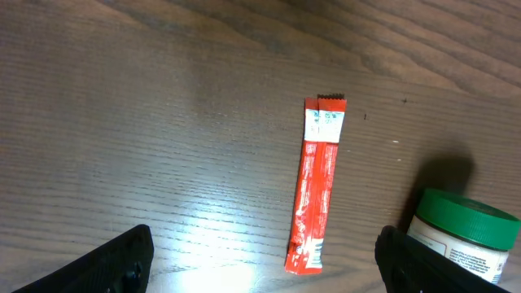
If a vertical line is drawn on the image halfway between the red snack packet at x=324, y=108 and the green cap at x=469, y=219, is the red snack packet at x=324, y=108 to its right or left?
Left.

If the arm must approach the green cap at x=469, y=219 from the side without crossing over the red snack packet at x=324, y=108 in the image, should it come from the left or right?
Right.

